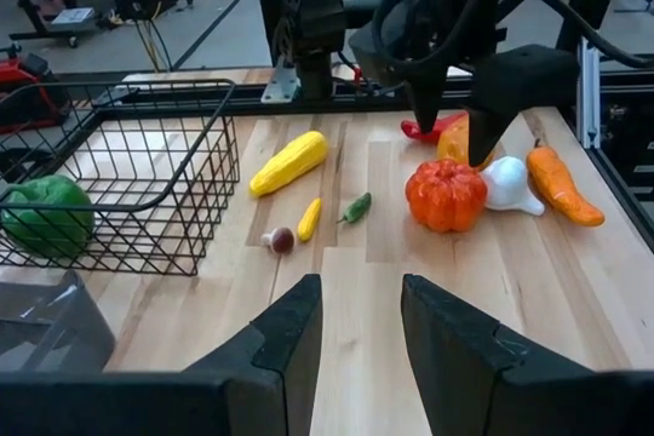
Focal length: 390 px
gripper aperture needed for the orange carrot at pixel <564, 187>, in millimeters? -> 34
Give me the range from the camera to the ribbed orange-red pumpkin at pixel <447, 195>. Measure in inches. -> 15.0
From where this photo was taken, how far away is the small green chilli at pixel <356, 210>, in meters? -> 0.434
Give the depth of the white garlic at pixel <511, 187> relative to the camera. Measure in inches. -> 15.8
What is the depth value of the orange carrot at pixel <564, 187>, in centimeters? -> 40.5
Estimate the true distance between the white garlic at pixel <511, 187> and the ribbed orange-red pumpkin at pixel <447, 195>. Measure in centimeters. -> 7.6
